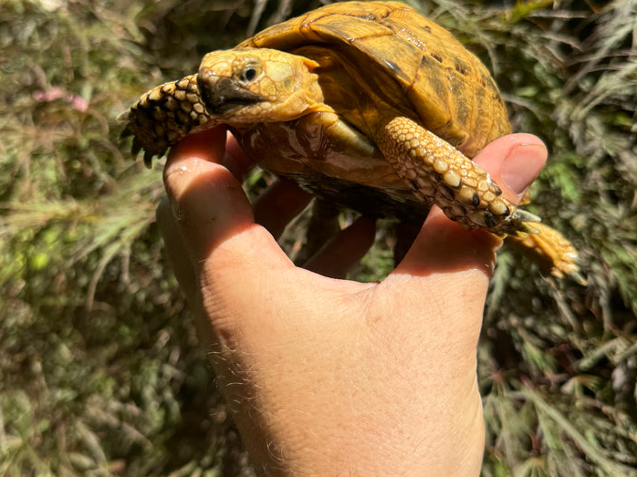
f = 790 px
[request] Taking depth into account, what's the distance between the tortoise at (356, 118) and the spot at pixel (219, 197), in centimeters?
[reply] about 5 centimeters
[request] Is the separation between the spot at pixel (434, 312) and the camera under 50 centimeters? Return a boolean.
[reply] true
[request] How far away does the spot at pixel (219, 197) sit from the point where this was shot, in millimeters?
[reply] about 250 millimeters
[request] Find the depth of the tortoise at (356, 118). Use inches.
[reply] about 10 inches
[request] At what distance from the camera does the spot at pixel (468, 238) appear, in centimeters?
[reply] about 24 centimeters
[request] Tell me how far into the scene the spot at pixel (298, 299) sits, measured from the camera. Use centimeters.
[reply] about 23 centimeters
